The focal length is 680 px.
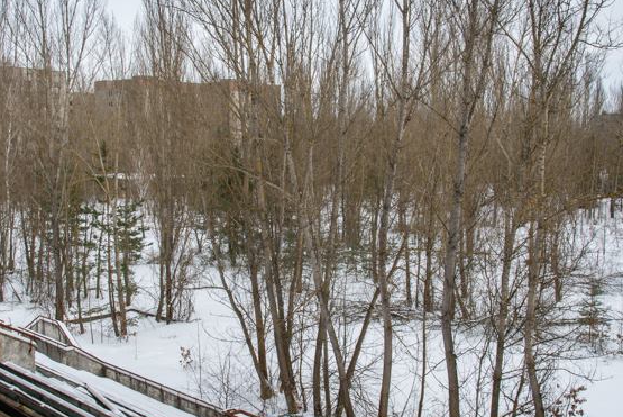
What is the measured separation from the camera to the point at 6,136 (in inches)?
1213

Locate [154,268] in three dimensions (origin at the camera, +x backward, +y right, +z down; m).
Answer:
(-33.74, -7.88, 2.98)

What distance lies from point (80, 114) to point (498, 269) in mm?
18748

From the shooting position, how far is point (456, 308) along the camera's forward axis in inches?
1129

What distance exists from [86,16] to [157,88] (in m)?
4.02

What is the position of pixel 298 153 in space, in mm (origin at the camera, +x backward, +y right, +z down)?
(-16332, -331, -1305)

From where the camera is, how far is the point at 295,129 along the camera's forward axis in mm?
15945

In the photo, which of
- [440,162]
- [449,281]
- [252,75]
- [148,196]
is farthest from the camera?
[148,196]

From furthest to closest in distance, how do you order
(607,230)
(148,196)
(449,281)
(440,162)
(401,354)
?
(607,230)
(148,196)
(401,354)
(440,162)
(449,281)

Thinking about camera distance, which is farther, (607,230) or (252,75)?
(607,230)

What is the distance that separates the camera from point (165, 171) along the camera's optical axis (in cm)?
2581

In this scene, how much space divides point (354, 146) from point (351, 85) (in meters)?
2.07

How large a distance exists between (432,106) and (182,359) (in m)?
11.7

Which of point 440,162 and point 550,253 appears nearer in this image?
point 550,253

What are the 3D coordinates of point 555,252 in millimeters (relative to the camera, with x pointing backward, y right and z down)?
(-14959, 5262, 958)

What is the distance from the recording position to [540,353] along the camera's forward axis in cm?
1771

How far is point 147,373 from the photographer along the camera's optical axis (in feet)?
67.4

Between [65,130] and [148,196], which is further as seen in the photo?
[148,196]

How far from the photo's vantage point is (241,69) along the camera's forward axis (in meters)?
16.2

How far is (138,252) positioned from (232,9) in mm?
18338

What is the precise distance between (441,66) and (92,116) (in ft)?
59.6

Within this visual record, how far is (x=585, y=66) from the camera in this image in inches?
753

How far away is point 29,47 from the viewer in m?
26.7
